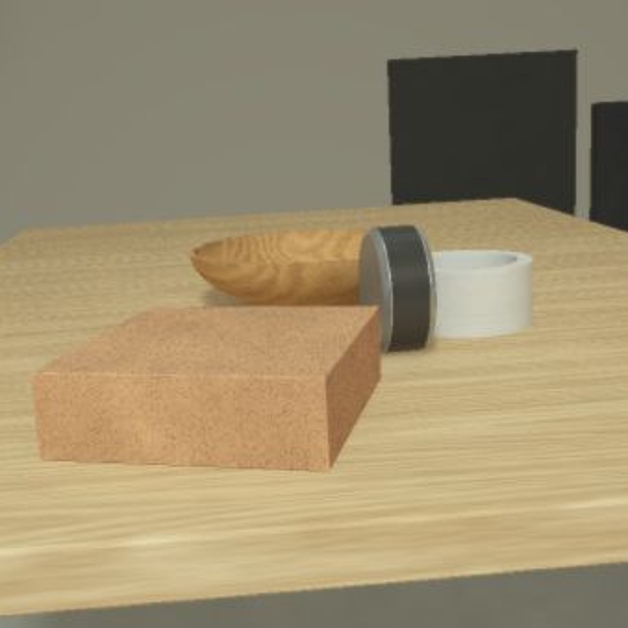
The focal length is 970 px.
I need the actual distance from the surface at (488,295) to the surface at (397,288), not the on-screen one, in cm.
10 centimeters
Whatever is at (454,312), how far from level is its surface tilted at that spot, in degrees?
90°
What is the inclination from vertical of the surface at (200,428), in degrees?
0°
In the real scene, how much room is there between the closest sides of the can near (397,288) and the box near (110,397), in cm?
3 centimeters
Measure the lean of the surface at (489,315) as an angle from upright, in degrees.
0°
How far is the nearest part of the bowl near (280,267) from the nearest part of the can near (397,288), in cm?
4 centimeters
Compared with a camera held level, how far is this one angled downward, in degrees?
12°
